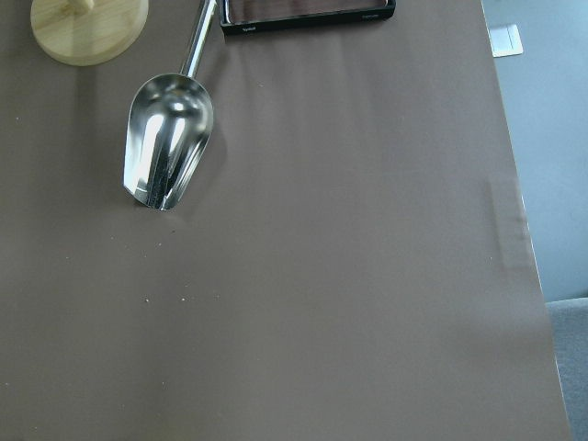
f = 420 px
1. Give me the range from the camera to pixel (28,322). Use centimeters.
46.4 centimeters.
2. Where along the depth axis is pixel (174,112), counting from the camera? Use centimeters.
47.3 centimeters.
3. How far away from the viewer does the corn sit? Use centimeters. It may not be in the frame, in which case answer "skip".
skip
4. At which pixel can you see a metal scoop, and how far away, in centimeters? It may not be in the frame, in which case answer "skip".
(166,139), 47.0 centimeters
